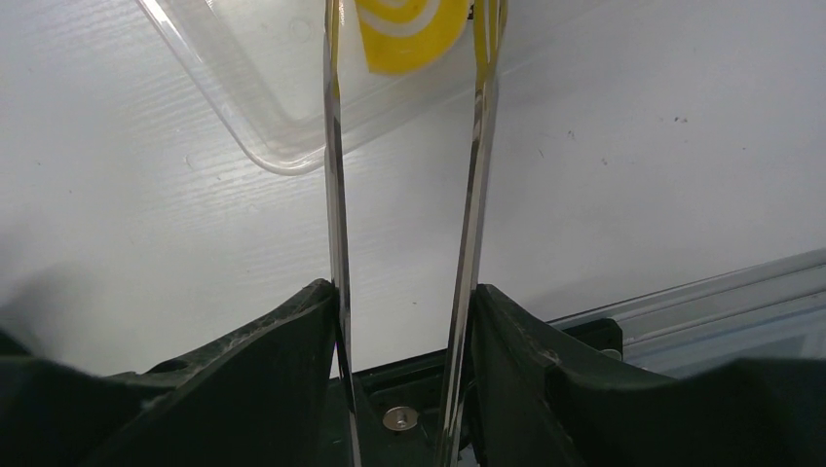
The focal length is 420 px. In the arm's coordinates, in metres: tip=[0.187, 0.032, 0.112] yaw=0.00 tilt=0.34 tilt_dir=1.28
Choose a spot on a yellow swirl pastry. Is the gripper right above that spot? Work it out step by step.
Yellow swirl pastry: pixel (409, 29)
Where the gripper would land: (386, 168)
Gap right in the picture ≈ 0.008 m
Gap up in the picture ≈ 0.075 m
Picture right, in the arm's axes = (cos(yaw), sin(yaw)) = (cos(0.00), sin(0.00)) = (1.000, 0.000)
Picture up, in the arm's axes = (-sin(yaw), cos(yaw)) = (0.000, 1.000)
Move = gap right · picture right + gap up · picture up = 0.008 · (1.000, 0.000) + 0.075 · (0.000, 1.000) = (0.008, 0.075) m
Goal = tip + move = (0.187, 0.032) + (0.008, 0.075) = (0.195, 0.107) m
Length of the move = √(0.008² + 0.075²) = 0.075 m
Lined up (within 0.02 m)? 0.075 ≥ 0.02, so no
